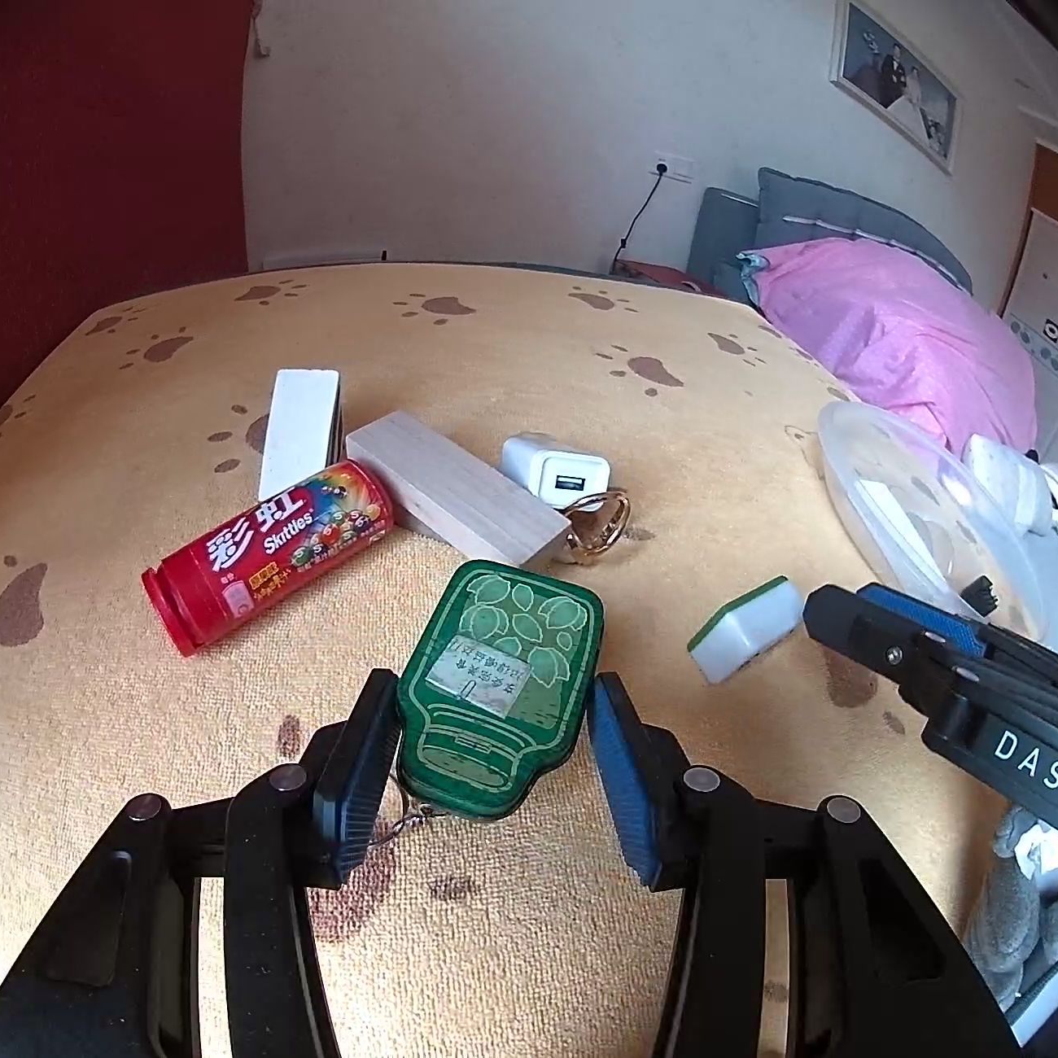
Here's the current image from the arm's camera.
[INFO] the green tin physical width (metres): 0.04
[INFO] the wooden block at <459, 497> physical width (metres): 0.03
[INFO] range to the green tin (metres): 0.11
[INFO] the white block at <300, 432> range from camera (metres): 0.19
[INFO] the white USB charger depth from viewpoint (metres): 0.18
